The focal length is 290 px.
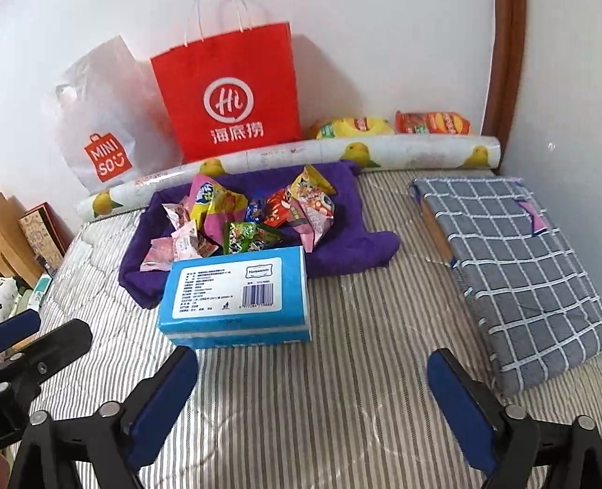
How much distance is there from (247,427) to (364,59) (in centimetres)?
63.9

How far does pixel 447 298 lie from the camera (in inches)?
12.18

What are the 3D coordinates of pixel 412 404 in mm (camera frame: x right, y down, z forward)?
(107, 152, 232)

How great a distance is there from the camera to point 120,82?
367mm

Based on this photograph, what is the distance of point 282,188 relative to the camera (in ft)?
1.56

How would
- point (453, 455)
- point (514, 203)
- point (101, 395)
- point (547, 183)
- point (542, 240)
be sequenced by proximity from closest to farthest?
point (453, 455) < point (101, 395) < point (542, 240) < point (514, 203) < point (547, 183)

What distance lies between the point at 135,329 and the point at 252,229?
0.678 ft

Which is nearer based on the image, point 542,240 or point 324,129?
point 542,240

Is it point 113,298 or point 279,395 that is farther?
point 113,298

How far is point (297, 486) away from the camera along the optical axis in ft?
0.62

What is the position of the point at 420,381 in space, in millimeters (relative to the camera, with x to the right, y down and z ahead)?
(119, 135, 247)

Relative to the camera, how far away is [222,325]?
26.1 cm

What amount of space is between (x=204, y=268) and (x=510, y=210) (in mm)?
441

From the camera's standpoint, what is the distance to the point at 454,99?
54.7 centimetres

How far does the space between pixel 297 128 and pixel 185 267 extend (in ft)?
1.03

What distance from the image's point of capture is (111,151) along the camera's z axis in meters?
0.44

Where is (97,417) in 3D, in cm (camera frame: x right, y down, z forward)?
(-6.3, 5.0, 5.9)

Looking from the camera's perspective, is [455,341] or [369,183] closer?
[455,341]

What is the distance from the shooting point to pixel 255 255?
0.31 meters

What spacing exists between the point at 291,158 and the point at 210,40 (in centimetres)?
24.5

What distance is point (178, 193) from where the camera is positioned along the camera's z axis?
47.8 centimetres

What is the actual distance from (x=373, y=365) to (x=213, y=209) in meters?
0.28

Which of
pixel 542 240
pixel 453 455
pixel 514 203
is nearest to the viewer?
pixel 453 455
